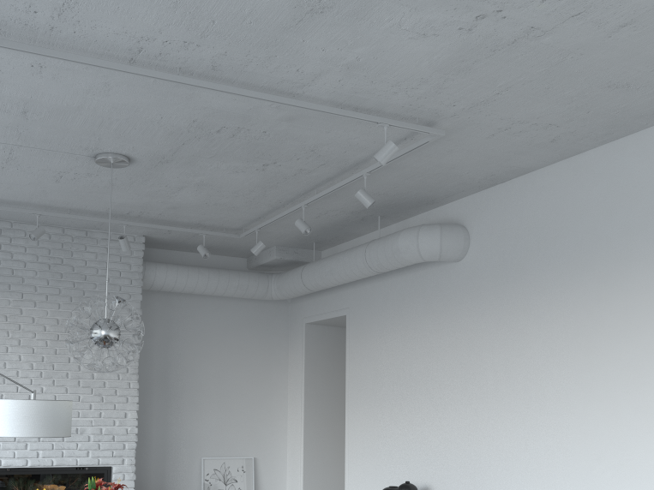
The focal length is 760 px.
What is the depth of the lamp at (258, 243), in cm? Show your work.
Opposite edges: (258, 229), (252, 254)
Physical span: about 23.9 cm
Span in the image = sqrt((258 - 252)^2 + (254 - 229)^2) = 26 px
Depth = focal length * physical span / span in the image = 760 * 23.9 / 26 = 698.6 cm
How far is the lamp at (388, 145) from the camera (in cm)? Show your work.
Opposite edges: (387, 126), (375, 160)
Physical span: about 21.5 cm
Span in the image = sqrt((387 - 375)^2 + (160 - 126)^2) = 36 px
Depth = focal length * physical span / span in the image = 760 * 21.5 / 36 = 453.9 cm
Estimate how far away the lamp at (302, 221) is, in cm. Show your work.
Opposite edges: (302, 206), (310, 233)
Physical span: about 23.6 cm
Span in the image = sqrt((310 - 302)^2 + (233 - 206)^2) = 28 px
Depth = focal length * physical span / span in the image = 760 * 23.6 / 28 = 640.6 cm
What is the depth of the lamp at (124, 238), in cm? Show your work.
Opposite edges: (124, 225), (131, 253)
Physical span: about 27.0 cm
Span in the image = sqrt((131 - 124)^2 + (253 - 225)^2) = 29 px
Depth = focal length * physical span / span in the image = 760 * 27.0 / 29 = 707.6 cm
